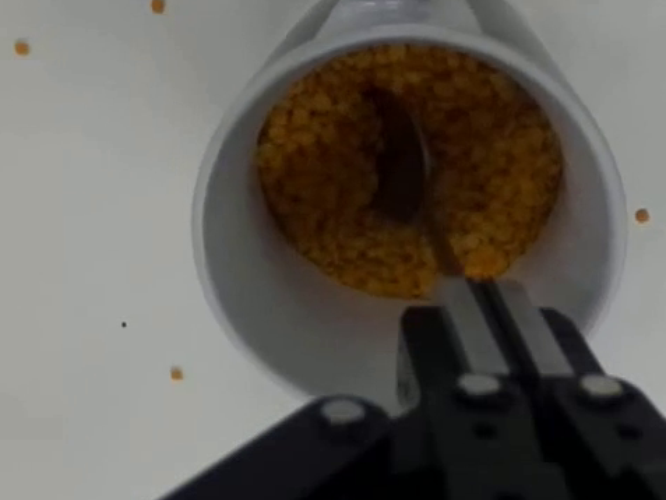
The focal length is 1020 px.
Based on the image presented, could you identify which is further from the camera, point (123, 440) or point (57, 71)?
point (123, 440)

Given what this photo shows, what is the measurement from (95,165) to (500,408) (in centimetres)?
21.1

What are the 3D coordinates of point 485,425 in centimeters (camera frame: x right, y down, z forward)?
(1.8, 2.1, 12.2)

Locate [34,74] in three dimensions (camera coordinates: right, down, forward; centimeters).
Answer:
(-8.9, -5.2, 30.0)

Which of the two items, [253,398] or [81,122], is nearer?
[81,122]

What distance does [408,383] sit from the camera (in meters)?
0.16

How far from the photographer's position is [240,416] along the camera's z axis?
342mm

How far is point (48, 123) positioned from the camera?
305mm

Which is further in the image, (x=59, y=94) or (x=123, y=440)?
(x=123, y=440)

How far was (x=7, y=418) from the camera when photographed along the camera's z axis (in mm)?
352

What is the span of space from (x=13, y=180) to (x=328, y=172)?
11.6cm

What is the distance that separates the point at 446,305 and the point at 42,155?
7.38 inches

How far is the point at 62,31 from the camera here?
29.3 cm

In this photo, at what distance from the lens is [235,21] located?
0.944 feet

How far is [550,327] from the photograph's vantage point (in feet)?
0.51

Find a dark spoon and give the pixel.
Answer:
(401,172)

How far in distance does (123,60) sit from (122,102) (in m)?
0.01

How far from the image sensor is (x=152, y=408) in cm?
34.4
